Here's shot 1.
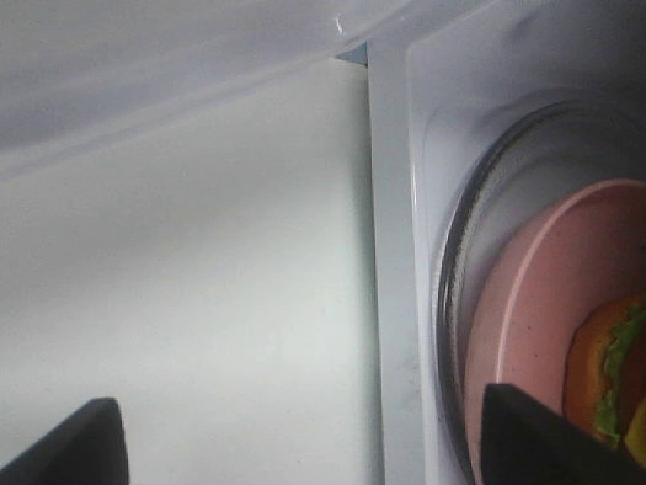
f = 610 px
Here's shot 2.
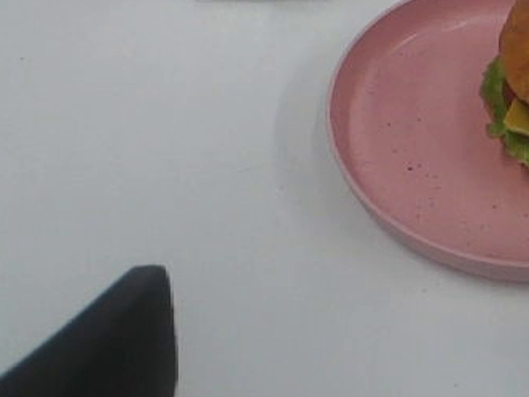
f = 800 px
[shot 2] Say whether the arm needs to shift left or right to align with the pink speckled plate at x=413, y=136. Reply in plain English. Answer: Confirmed: right.
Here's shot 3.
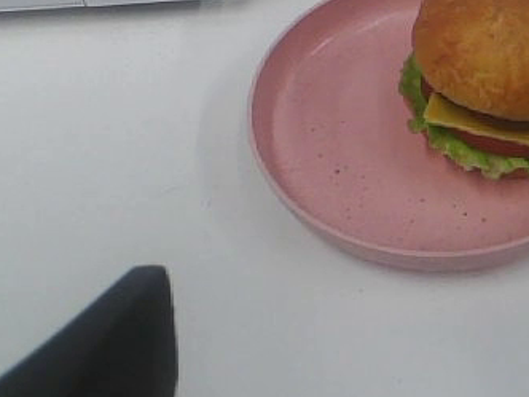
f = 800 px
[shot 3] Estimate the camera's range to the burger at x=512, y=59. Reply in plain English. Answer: Its depth is about 0.376 m.
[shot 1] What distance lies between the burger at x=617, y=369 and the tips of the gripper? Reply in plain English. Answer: Roughly 0.218 m.
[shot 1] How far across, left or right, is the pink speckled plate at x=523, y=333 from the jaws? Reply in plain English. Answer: Should be 0.106 m to the right.
